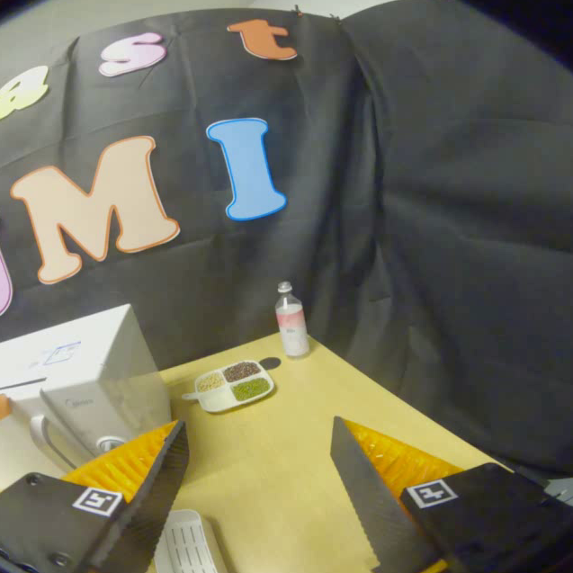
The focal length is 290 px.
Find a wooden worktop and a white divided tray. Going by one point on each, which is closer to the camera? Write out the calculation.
Wooden worktop: at (272, 478), depth ≈ 32.5 cm
White divided tray: at (231, 387), depth ≈ 55.1 cm
Compare the depths: 32.5 < 55.1
Closer: wooden worktop
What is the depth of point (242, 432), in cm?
43.2
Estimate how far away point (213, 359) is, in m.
0.694
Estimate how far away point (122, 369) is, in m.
0.319
